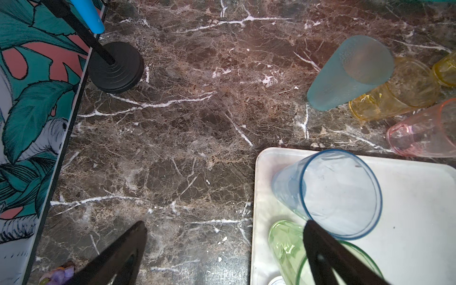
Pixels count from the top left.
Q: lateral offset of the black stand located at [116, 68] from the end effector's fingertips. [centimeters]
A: left: 22.5cm
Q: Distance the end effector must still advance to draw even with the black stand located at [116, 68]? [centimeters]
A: 29.7cm
